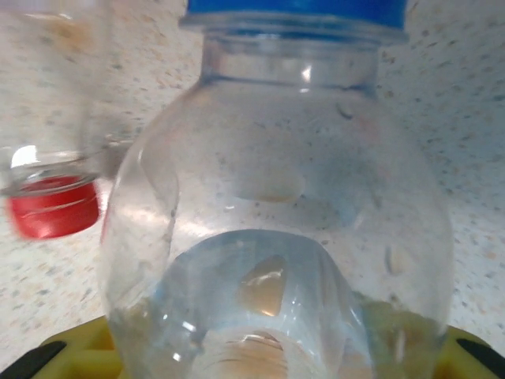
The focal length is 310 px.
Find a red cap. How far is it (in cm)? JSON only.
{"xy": [60, 207], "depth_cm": 11.1}
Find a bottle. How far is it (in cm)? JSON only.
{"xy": [278, 234], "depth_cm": 14.5}
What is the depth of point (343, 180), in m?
0.146
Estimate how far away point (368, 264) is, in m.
0.151
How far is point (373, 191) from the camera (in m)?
0.144
